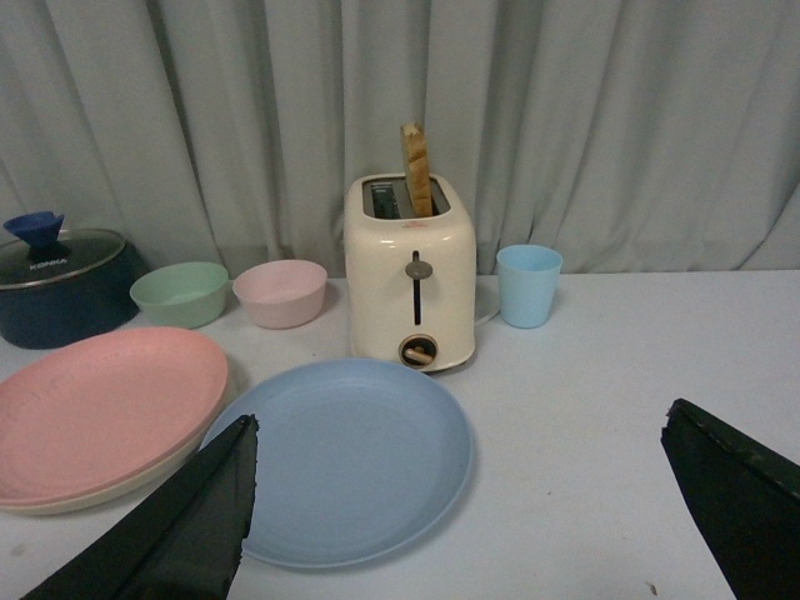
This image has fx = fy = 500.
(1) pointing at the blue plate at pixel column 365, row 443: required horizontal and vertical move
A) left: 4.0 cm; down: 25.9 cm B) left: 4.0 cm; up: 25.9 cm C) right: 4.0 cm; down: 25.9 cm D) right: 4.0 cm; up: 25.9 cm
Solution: A
